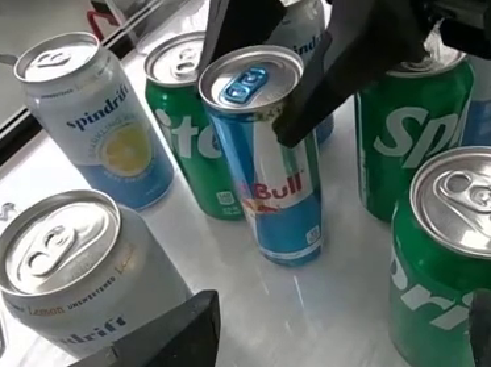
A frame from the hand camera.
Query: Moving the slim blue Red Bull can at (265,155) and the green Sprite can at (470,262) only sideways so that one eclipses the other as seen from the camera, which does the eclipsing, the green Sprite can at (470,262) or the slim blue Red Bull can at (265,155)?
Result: The green Sprite can.
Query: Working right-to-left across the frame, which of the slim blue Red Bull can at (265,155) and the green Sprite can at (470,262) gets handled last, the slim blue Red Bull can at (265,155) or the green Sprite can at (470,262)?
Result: The slim blue Red Bull can.
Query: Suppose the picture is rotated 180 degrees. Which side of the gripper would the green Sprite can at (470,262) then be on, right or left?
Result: Left.
